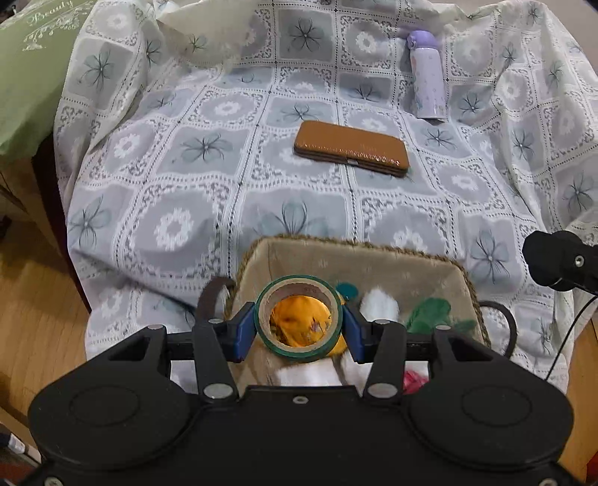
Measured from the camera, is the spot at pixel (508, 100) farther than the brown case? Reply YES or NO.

YES

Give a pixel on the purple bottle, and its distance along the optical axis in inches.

(425, 74), 17 inches

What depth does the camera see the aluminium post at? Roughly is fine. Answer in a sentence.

There isn't an aluminium post in this view.

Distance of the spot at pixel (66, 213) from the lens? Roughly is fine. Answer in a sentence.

That's 12 inches.

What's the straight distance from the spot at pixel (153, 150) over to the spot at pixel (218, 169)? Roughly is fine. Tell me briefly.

Around 4 inches, point to point.

